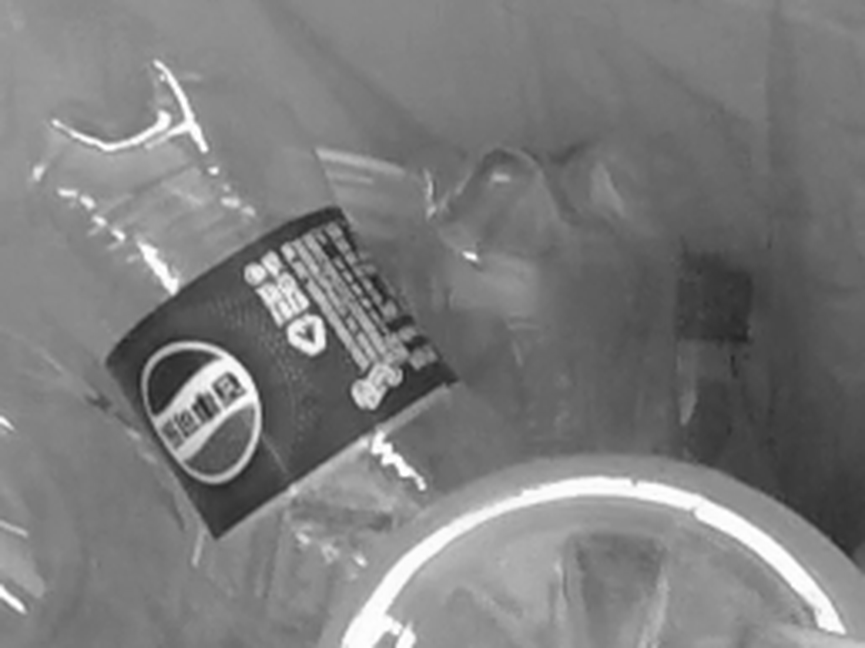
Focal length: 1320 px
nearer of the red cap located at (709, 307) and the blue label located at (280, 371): the blue label
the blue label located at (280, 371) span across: 53 mm
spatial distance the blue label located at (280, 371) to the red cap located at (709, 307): 142 mm
